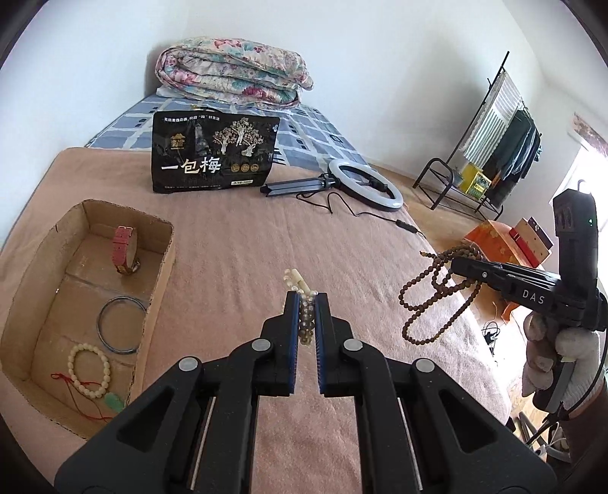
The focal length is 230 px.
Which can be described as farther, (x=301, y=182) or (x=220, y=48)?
(x=220, y=48)

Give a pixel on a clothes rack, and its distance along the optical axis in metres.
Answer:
(490, 151), 1.583 metres

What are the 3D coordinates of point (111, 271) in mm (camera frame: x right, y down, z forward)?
(-249, 42, 223)

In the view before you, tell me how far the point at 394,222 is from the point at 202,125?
50.9 centimetres

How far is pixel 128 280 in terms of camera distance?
0.751 ft

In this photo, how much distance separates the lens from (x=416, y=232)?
23.75 inches

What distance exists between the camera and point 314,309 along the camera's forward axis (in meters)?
0.114

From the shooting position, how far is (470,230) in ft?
6.199

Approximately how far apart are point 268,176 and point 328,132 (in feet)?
2.396

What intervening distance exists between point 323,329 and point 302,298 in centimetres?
3.2

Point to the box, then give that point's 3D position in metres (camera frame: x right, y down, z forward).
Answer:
(160, 273), at (-0.145, 0.034, 0.202)

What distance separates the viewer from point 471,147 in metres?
1.511

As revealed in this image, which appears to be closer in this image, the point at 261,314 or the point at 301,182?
the point at 261,314

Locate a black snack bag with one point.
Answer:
[215, 156]

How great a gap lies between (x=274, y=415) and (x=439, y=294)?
0.708 ft

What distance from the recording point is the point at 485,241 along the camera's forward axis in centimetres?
135.8

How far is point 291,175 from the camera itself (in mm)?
555

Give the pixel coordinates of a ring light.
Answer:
(365, 184)

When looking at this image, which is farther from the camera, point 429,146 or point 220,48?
point 429,146

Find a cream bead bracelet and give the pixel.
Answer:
(89, 364)

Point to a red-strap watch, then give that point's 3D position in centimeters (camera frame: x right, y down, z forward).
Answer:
(123,249), at (-20.1, 1.1, 20.3)

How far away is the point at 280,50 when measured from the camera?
2.656ft

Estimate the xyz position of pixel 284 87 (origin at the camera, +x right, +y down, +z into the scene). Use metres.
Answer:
(-0.094, -0.712, 0.937)
